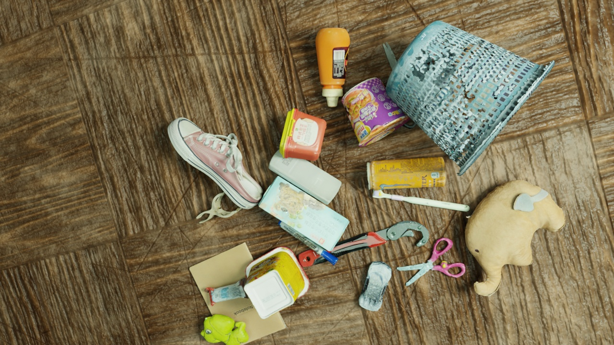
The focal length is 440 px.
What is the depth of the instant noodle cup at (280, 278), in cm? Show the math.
Endpoints: (247, 296), (301, 265)
Real size: about 12.4 cm
Size in pixels = sqrt((301 - 247)^2 + (296 - 265)^2) = 62 px
Distance = focal length * real size / size in pixels = 440 * 12.4 / 62 = 88.0 cm
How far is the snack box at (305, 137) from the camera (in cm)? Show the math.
Endpoints: (296, 108), (285, 158)
Real size: about 10.0 cm
Size in pixels = sqrt((296 - 285)^2 + (158 - 108)^2) = 51 px
Distance = focal length * real size / size in pixels = 440 * 10.0 / 51 = 86.3 cm
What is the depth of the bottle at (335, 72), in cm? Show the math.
Endpoints: (332, 27), (332, 107)
Real size: about 15.5 cm
Size in pixels = 107 - 27 = 80 px
Distance = focal length * real size / size in pixels = 440 * 15.5 / 80 = 85.2 cm
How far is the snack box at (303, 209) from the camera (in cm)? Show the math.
Endpoints: (267, 188), (341, 237)
Real size: about 17.9 cm
Size in pixels = sqrt((341 - 267)^2 + (237 - 188)^2) = 89 px
Distance = focal length * real size / size in pixels = 440 * 17.9 / 89 = 88.5 cm
